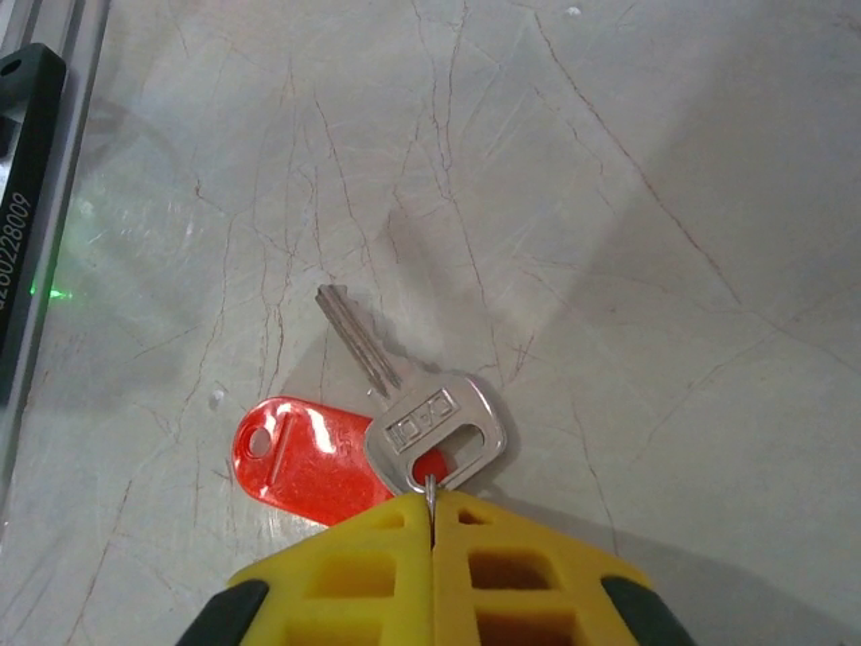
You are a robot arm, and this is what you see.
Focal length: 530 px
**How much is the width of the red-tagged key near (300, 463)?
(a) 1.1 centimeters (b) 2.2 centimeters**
(b) 2.2 centimeters

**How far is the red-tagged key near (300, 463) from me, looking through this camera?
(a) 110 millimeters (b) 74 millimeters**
(a) 110 millimeters

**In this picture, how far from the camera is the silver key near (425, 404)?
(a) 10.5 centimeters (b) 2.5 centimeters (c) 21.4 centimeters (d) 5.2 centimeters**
(a) 10.5 centimeters

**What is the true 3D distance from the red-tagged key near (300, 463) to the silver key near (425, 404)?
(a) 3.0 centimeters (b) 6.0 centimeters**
(a) 3.0 centimeters

